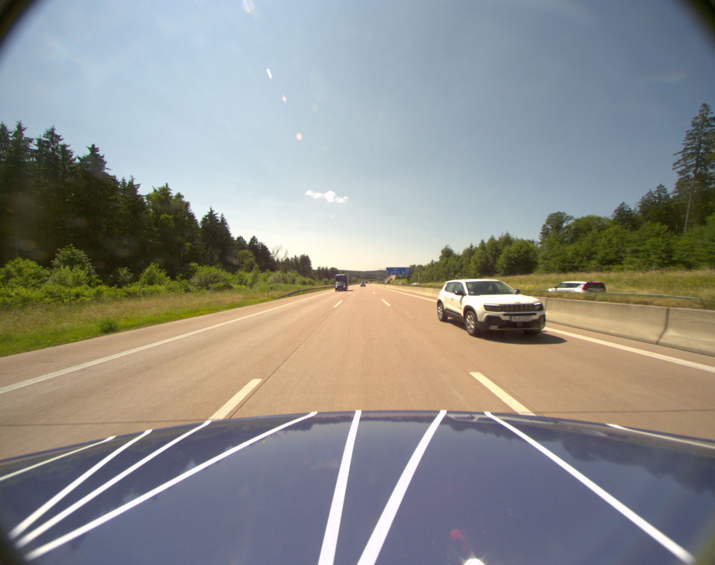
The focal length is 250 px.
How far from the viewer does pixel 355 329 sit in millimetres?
8781

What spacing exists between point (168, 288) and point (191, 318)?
79.7 ft

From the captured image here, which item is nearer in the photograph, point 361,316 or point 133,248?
point 361,316

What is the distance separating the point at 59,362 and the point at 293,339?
210 inches

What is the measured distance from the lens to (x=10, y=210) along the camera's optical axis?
124 ft

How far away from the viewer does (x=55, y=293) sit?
18.5 m

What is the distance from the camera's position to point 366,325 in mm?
9382

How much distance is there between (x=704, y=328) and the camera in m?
4.82

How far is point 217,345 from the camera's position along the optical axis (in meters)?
7.05

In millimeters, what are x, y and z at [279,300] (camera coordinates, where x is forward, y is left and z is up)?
(25104, 7948, -1535)

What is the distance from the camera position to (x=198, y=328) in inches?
393

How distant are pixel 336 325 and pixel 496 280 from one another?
2248 inches

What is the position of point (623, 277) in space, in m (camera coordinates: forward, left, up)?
(30.14, -31.75, 0.92)

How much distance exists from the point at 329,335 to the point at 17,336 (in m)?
11.2

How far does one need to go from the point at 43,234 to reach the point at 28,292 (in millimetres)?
27802

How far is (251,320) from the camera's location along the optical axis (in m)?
11.8

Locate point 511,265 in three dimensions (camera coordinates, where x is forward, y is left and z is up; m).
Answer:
(59.79, -36.36, 4.68)

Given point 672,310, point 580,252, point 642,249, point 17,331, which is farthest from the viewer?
point 580,252

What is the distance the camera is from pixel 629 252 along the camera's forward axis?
3933 centimetres

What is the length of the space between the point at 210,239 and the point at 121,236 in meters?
35.4

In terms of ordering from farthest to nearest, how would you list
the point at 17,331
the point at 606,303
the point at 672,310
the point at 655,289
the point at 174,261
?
1. the point at 174,261
2. the point at 655,289
3. the point at 17,331
4. the point at 606,303
5. the point at 672,310

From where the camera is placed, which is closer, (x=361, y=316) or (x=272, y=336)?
(x=272, y=336)

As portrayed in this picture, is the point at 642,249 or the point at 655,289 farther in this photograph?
the point at 642,249
